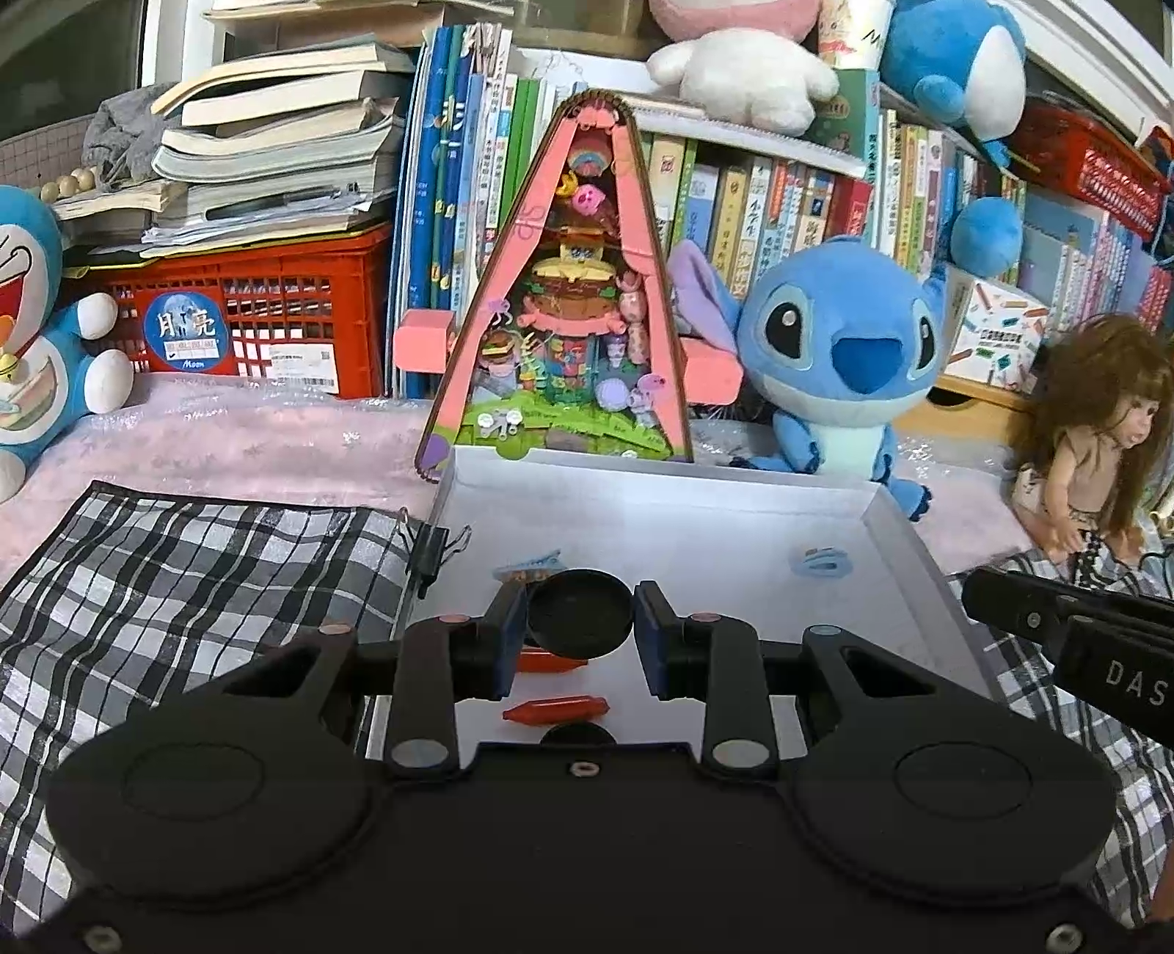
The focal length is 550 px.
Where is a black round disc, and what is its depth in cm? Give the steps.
Position in the image: (580, 613)
Edges: (581, 569), (581, 660)
Size in the image = 660 - 569 = 91 px
Real size: about 2.8 cm
Distance = focal length * real size / size in the image = 550 * 2.8 / 91 = 16.9 cm
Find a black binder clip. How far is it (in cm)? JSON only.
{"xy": [430, 551], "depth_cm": 25.2}
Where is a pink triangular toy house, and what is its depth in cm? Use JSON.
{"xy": [569, 309], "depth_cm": 30.3}
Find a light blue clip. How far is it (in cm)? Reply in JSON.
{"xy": [822, 562], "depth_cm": 30.5}
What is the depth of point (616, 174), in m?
0.24
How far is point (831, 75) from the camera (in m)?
0.34
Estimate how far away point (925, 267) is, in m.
0.42
